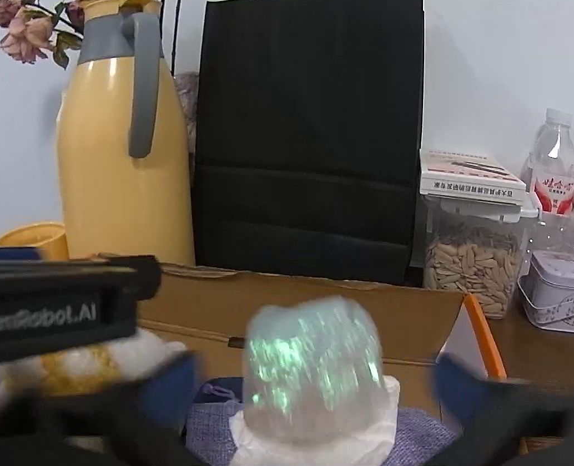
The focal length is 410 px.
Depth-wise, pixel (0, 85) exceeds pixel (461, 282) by 34.6 centimetres.
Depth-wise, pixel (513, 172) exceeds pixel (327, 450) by 34.0 centimetres.
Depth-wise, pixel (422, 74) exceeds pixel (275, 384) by 23.0 centimetres.
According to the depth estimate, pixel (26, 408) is 7.0 centimetres from the camera.
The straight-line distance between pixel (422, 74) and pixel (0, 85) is 89.6 centimetres.
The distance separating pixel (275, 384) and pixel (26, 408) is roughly 7.8 centimetres.
